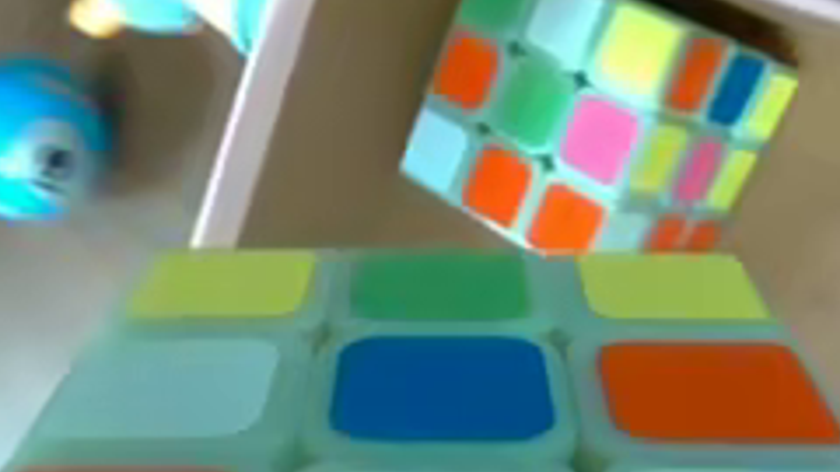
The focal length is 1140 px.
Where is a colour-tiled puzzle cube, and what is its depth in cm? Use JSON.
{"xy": [596, 120], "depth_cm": 23.1}
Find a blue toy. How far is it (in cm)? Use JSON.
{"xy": [22, 131], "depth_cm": 39.4}
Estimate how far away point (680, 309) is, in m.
0.094
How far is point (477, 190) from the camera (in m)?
0.249
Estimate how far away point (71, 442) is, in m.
0.078
